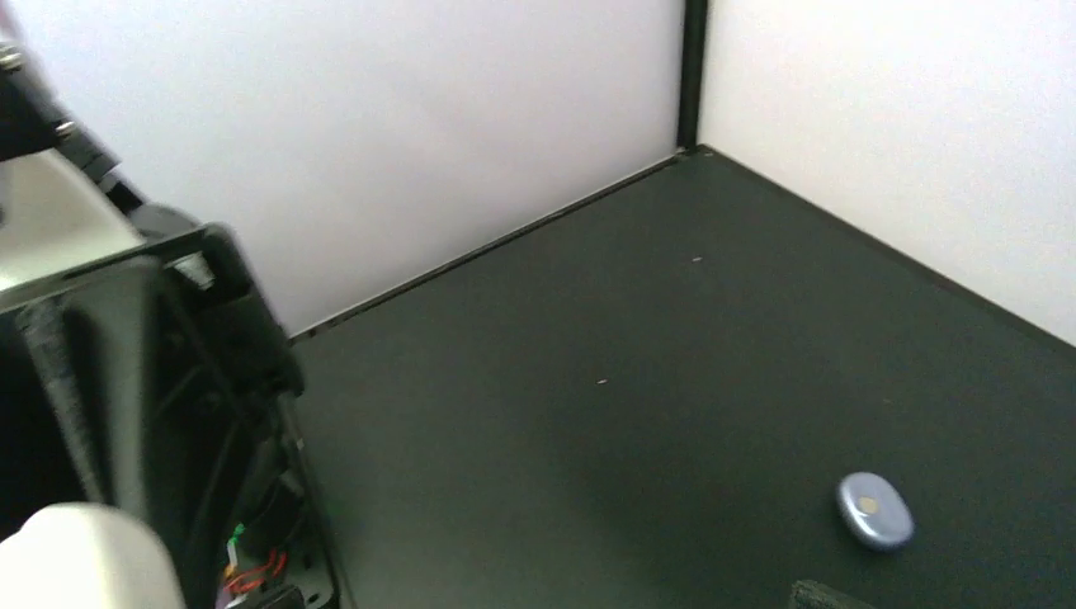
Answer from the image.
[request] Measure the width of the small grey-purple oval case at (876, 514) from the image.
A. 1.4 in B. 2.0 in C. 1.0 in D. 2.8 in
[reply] B.
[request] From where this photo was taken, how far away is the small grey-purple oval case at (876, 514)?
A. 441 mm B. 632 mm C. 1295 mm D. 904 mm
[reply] A.
